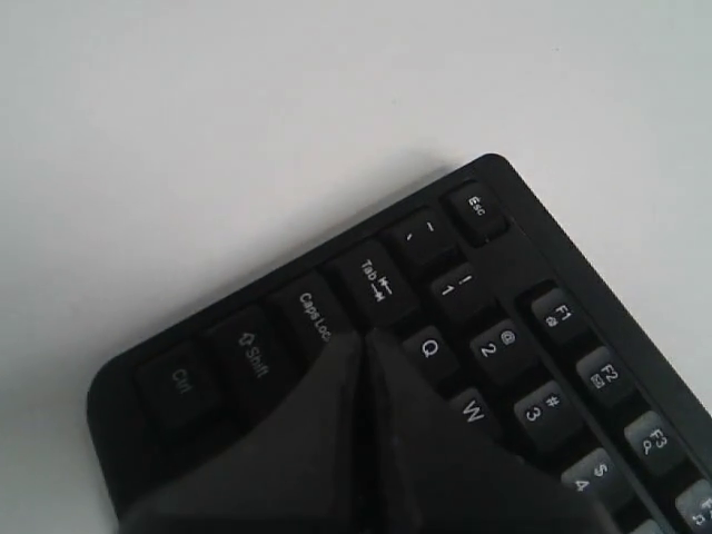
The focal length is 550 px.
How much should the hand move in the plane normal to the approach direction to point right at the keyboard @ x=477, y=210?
right 3.5 centimetres / up 2.7 centimetres
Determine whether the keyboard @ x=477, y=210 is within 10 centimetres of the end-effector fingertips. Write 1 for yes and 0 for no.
1
